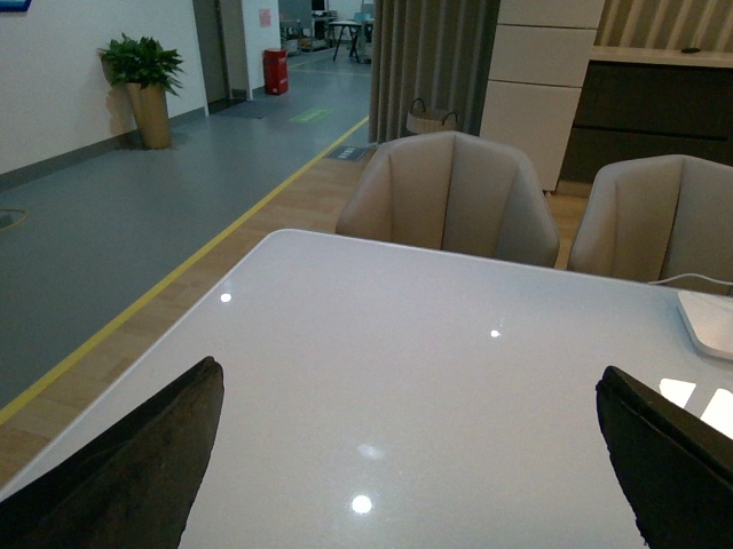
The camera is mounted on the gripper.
depth of point (230, 278)
Report lengths in cm.

approx. 77.1 cm

How far into the scene is point (692, 490), counting from the camera? Report lengths in cm.

approx. 7.3 cm

Give me the depth of point (680, 368). Report lengths in cm.

approx. 60.6 cm

By how much does the camera's distance to point (420, 531) exceed its distance to point (120, 523)? Report lengths in cm.

approx. 34.3 cm

Which is nearer in depth, point (510, 263) or point (509, 437)?

point (509, 437)

